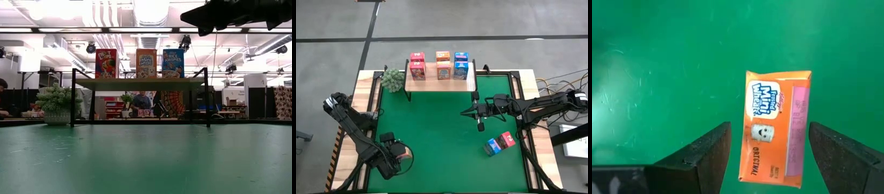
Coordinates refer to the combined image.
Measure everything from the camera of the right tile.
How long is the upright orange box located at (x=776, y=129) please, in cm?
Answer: About 7.0 cm
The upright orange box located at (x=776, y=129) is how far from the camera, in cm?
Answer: About 10.8 cm
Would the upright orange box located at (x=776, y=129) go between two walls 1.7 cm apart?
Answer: No
